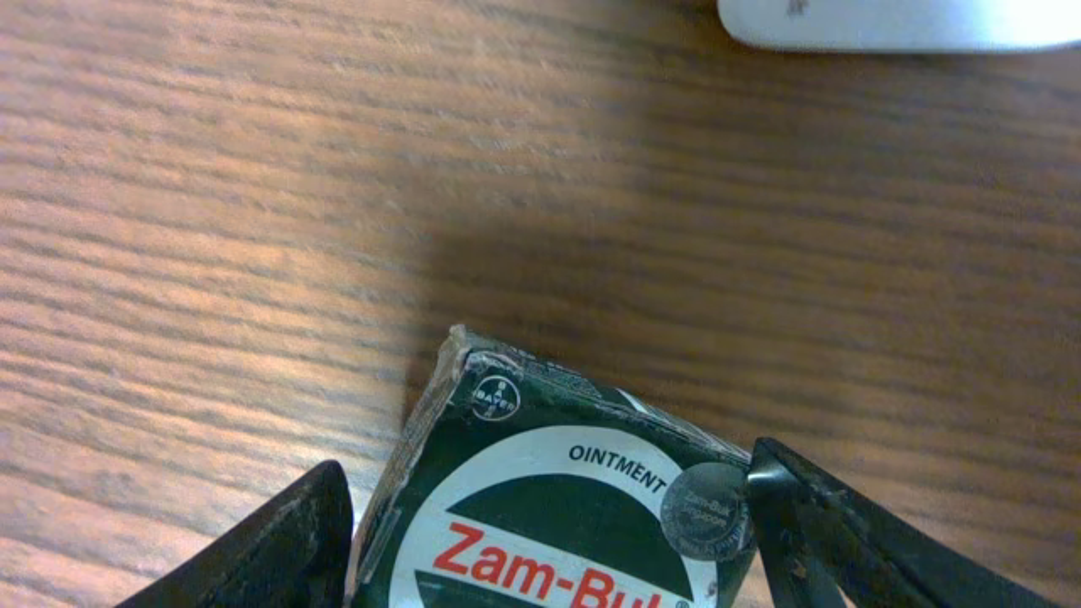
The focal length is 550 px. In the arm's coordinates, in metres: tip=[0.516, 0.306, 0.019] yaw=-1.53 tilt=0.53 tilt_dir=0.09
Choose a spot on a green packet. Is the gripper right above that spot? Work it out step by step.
Green packet: at (558, 499)
Spot straight below the gripper: (534, 503)
Gap right in the image ≈ 0.004 m
Gap up in the image ≈ 0.004 m
Image right, in the arm's axes = (cos(yaw), sin(yaw)) = (cos(-1.53), sin(-1.53)) = (0.041, -0.999)
Image up, in the arm's axes = (-sin(yaw), cos(yaw)) = (0.999, 0.041)
Move = gap right × image right + gap up × image up = 0.004 × (0.041, -0.999) + 0.004 × (0.999, 0.041) = (0.004, -0.004) m
Goal = tip + move = (0.516, 0.306) + (0.004, -0.004) = (0.520, 0.302) m
Distance to move = √(0.004² + (-0.004)²) = 0.006 m
Lined up (within 0.02 m)? 0.006 < 0.02, so yes
